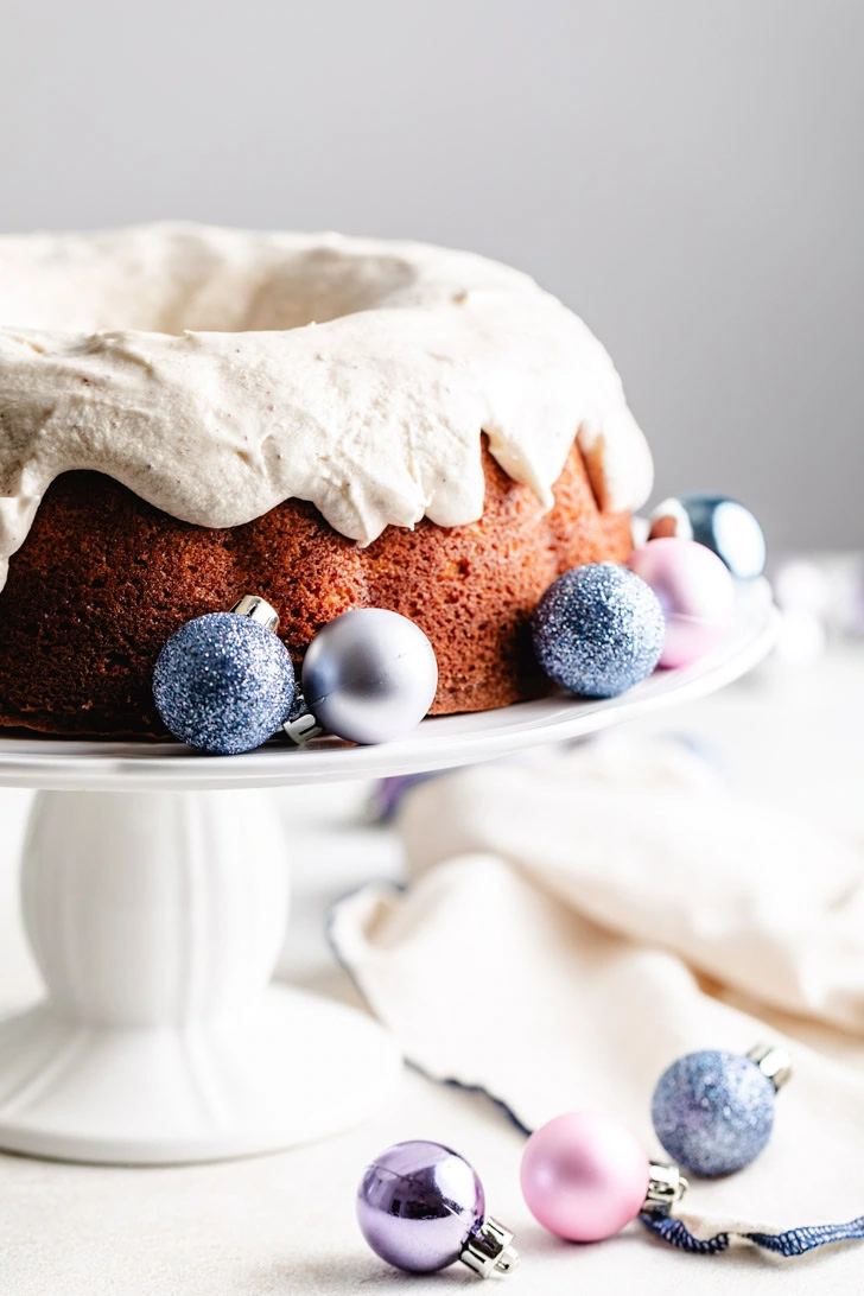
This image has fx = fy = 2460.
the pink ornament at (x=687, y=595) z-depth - 619 mm.
